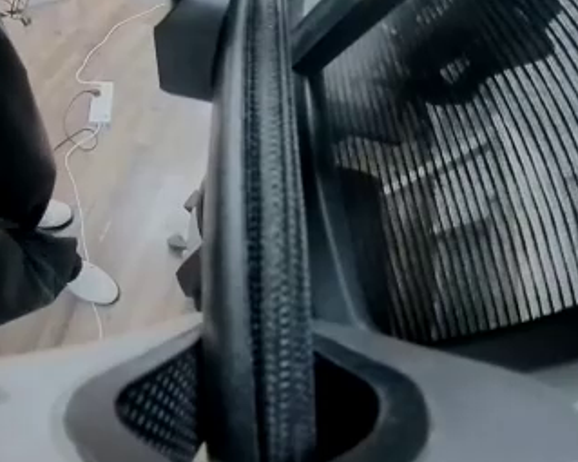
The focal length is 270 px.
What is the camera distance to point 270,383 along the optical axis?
8.0 centimetres

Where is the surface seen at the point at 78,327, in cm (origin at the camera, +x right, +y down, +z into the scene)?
(-67.4, 34.1, 75.1)

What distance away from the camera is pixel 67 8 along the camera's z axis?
917 mm

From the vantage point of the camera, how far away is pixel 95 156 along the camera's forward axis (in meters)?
0.88

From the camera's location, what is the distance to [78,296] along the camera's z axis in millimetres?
741

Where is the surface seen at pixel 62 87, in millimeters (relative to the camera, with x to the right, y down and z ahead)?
(-1002, -595, 867)

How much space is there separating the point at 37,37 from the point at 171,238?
4.281 feet

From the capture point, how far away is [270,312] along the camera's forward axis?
0.08 m

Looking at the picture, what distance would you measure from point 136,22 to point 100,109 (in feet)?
2.03

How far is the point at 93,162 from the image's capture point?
2.880 ft

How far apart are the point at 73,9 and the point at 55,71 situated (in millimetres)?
494

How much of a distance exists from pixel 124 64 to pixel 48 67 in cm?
38.0

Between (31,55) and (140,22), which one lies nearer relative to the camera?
(31,55)

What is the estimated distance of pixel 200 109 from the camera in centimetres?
108.1

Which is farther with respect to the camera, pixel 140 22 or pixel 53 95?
pixel 140 22

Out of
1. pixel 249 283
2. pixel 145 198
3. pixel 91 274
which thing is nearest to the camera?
pixel 249 283

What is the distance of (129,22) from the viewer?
1.05 m

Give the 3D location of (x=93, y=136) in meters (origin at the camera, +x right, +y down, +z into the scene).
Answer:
(-0.784, -0.354, 0.894)

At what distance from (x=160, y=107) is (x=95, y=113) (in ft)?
0.93

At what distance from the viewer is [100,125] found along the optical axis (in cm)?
91.0

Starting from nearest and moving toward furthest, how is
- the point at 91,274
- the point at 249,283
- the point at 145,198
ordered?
the point at 249,283
the point at 91,274
the point at 145,198

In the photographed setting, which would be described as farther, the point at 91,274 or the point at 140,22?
the point at 140,22

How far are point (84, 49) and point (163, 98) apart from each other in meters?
0.53
